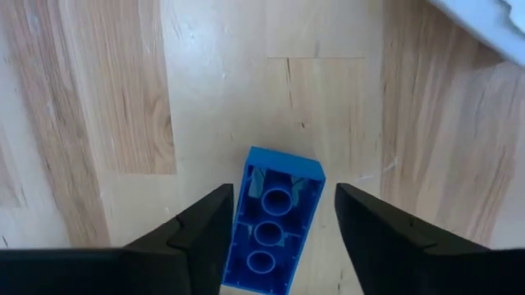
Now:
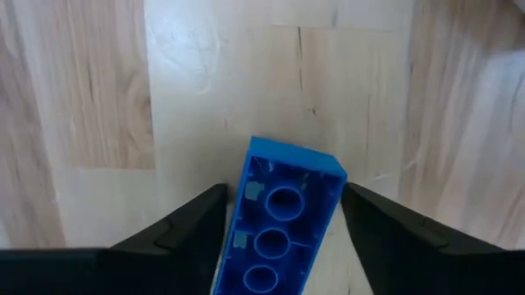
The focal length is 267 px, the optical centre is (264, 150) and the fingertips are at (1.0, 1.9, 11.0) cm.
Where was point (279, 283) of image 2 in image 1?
[276, 265]
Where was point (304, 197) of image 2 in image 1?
[293, 197]
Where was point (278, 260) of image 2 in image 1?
[274, 247]
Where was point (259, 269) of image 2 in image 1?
[259, 254]
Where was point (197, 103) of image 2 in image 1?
[207, 121]
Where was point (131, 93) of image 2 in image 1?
[156, 114]
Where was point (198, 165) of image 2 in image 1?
[210, 170]
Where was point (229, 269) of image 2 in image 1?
[235, 253]
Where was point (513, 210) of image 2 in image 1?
[486, 204]
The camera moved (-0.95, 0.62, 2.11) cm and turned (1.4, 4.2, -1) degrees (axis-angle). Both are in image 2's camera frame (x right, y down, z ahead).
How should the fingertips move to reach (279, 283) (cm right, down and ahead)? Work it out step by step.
Match in image 1: (276, 265)
Lens distortion: small
Without the rotation = (276, 265) rotated by (-1.4, -4.2, 1) degrees = (254, 273)
Disparity in x = 254 - 279 = -25 px
Pixels from centre = 254 - 264 = -10 px
Depth = (focal length * move right - pixels from centre * move ahead) / disparity = (267 * (-0.95) - (-10) * 2.11) / (-25) = (-253.65 - (-21.1)) / (-25) = -232.55 / (-25) = 9.3 cm
Right of the camera = (x - centre x) * depth / focal length = (279 - 264) * 9.3 / 267 = 0.5 cm
Down from the camera = (y - centre y) * depth / focal length = (283 - 150) * 9.3 / 267 = 4.6 cm
Offset = (right, down, depth) - fingertips = (0.5, 4.6, 9.3) - (1.0, 1.9, 11.0) = (-0.5, 2.7, -1.7) cm
Between the fingers? no
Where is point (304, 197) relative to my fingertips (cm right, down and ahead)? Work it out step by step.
Match in image 1: (293, 197)
Lens distortion: small
Without the rotation = (293, 197) rotated by (-1.4, -4.2, 1) degrees = (273, 204)
Disparity in x = 273 - 304 = -31 px
Pixels from centre = 273 - 264 = 9 px
Depth = (focal length * move right - pixels from centre * move ahead) / disparity = (267 * (-0.95) - 9 * 2.11) / (-31) = (-253.65 - 18.99) / (-31) = -272.64 / (-31) = 8.8 cm
Right of the camera = (x - centre x) * depth / focal length = (304 - 264) * 8.8 / 267 = 1.3 cm
Down from the camera = (y - centre y) * depth / focal length = (197 - 150) * 8.8 / 267 = 1.5 cm
Offset = (right, down, depth) - fingertips = (1.3, 1.5, 8.8) - (1.0, 1.9, 11.0) = (0.3, -0.4, -2.2) cm
Between the fingers? maybe
